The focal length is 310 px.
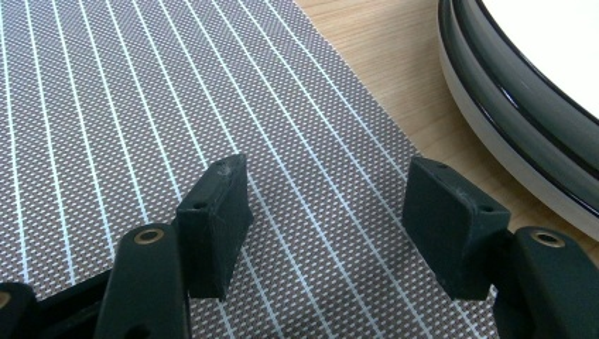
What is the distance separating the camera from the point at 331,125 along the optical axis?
4.95 inches

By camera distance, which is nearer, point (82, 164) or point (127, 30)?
point (82, 164)

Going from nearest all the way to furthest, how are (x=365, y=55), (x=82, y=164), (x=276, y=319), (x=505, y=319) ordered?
(x=505, y=319), (x=276, y=319), (x=82, y=164), (x=365, y=55)

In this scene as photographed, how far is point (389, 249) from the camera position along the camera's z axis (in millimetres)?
101

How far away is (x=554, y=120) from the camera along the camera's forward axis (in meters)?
0.073

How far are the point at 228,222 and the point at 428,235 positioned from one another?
5.2 cm

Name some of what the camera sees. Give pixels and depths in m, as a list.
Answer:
- striped mat [143, 106]: 0.130 m

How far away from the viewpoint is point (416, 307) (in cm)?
9.3

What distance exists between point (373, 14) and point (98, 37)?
141 mm

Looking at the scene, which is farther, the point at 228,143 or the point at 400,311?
the point at 228,143

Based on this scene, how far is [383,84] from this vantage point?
0.138 metres

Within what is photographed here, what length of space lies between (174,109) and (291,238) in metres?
0.074

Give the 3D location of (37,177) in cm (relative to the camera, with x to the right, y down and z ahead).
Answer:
(-9.7, 0.3, 11.3)

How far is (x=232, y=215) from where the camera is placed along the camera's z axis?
7.8cm

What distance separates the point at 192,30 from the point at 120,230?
0.343 feet

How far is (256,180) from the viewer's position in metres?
0.113

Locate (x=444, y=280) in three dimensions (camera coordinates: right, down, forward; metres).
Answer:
(0.036, 0.027, 0.075)

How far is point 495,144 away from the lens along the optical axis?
3.65 inches
